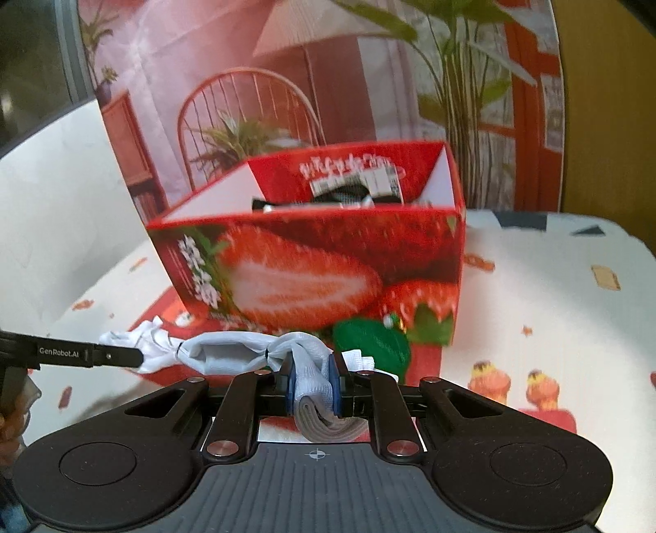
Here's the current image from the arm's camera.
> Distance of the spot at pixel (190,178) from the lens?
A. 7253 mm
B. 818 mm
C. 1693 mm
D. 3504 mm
B.
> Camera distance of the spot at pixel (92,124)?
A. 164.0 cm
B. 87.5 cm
B.
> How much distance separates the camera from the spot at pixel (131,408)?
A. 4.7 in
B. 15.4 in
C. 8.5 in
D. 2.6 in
D.
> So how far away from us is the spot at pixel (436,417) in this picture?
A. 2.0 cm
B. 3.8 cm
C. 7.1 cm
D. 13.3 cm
C.
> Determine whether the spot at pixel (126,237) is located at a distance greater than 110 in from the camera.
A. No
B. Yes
A.
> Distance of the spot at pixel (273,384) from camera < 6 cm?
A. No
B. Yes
A.
